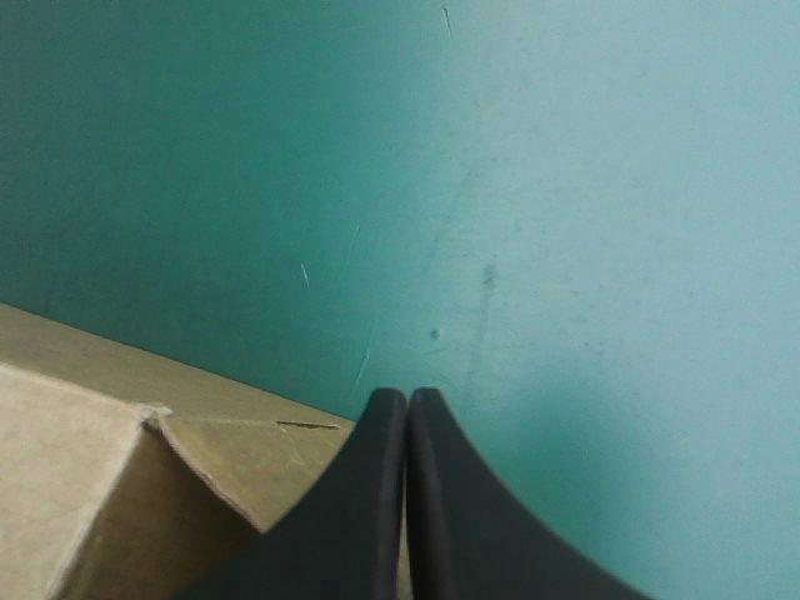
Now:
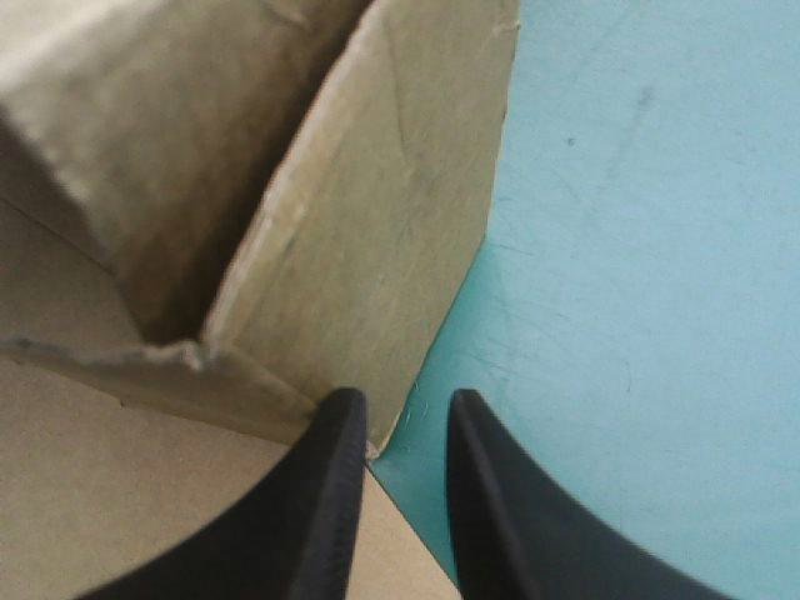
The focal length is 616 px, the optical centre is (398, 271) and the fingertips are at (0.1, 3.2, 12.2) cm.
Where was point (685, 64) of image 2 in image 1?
[517, 235]
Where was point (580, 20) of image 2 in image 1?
[418, 214]
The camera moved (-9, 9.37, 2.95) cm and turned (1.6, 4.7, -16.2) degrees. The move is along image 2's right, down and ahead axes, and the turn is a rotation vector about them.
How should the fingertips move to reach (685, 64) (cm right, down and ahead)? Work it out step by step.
In image 1: (517, 235)
Lens distortion: small
Corrected for the turn = (517, 235) rotated by (-1.6, -4.7, 16.2) degrees = (469, 279)
Parallax in x = 469 − 685 = -216 px
Pixels from centre = 469 − 398 = 71 px
Depth = (focal length × move right − pixels from centre × move ahead) / parallax = (616 × (-9) − 71 × 2.95) / (-216) = (-5544 − 209.45) / (-216) = -5753.45 / (-216) = 26.6 cm
Right of the camera ≈ 12.2 cm
Down from the camera ≈ -8.8 cm
From the fingertips = (right, down, depth) − fingertips = (12.2, -8.8, 26.6) − (0.1, 3.2, 12.2) = (12.1, -12.0, 14.4) cm
Would closing now pinch that exact spot? no
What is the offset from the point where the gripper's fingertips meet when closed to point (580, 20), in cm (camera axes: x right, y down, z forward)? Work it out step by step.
In image 1: (418, 214)
Lens distortion: small
Corrected for the turn = (418, 214) rotated by (-1.6, -4.7, 16.2) degrees = (381, 232)
Parallax in y = 232 − 20 = 212 px
Pixels from centre = 232 − 271 = -39 px
Depth = (focal length × move down − pixels from centre × move ahead) / parallax = (616 × 9.37 − (-39) × 2.95) / 212 = (5771.92 − (-115.05)) / 212 = 5886.97 / 212 = 27.8 cm
Right of the camera = (x − centre x) × depth / focal length = (580 − 398) × 27.8 / 616 = 8.2 cm
Down from the camera = (y − centre y) × depth / focal length = (20 − 271) × 27.8 / 616 = -11.3 cm
From the fingertips = (right, down, depth) − fingertips = (8.2, -11.3, 27.8) − (0.1, 3.2, 12.2) = (8.1, -14.5, 15.6) cm
Would closing now pinch that exact spot? no
